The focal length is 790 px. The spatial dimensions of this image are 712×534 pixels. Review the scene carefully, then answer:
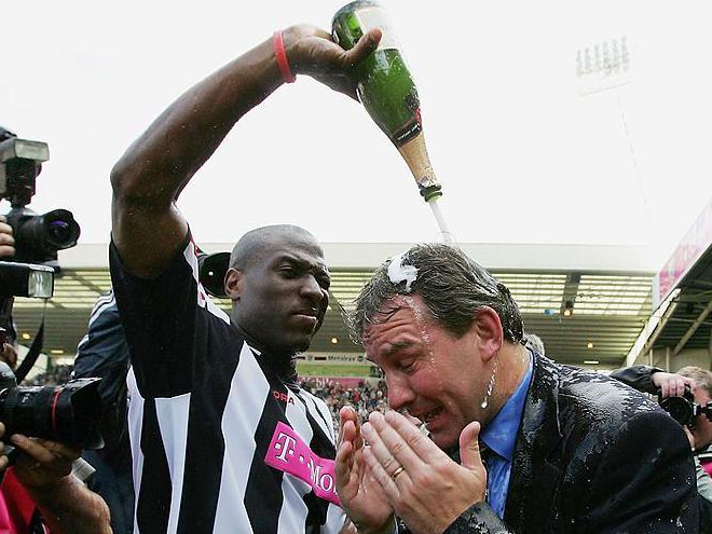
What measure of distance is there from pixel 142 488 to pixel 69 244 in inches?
26.6

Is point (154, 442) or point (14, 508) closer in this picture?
point (154, 442)

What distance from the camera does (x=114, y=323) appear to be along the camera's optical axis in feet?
9.79

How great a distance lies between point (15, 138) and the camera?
2.23 m

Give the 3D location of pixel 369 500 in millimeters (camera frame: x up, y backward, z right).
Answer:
(-561, -1898, 32)

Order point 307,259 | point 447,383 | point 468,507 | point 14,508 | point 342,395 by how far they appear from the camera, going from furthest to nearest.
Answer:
point 342,395, point 307,259, point 14,508, point 447,383, point 468,507

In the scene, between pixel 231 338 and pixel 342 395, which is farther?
pixel 342 395

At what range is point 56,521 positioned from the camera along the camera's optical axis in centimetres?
218

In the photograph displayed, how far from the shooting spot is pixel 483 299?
2.01m

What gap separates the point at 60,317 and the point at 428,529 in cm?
2901

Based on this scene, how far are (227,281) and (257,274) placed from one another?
161mm

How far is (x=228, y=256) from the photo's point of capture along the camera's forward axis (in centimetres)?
347

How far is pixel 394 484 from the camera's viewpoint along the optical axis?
1.71m

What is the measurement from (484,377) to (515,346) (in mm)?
156

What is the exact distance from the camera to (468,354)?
77.6 inches

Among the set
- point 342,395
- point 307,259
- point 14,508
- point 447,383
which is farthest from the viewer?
point 342,395

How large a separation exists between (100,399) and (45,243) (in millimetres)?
520

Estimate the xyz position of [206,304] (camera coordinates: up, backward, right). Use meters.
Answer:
(-0.10, -2.09, -0.39)

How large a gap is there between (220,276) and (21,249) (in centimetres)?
143

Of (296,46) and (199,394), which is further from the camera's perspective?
(199,394)

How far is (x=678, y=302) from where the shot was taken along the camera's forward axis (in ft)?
67.3

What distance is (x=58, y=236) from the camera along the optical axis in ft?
6.95

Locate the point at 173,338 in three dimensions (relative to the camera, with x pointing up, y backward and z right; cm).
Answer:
(-17, -193, -45)
